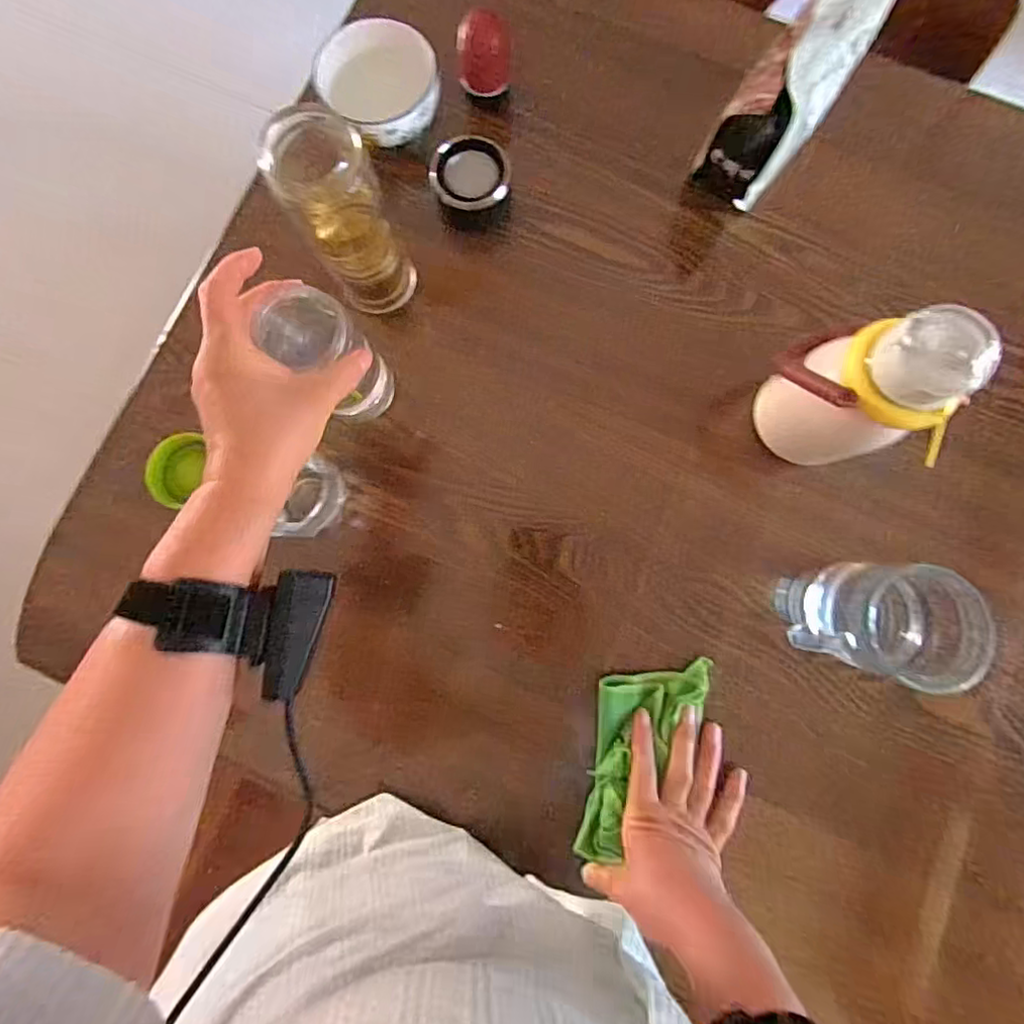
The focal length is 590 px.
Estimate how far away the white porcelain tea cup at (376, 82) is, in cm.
56.8
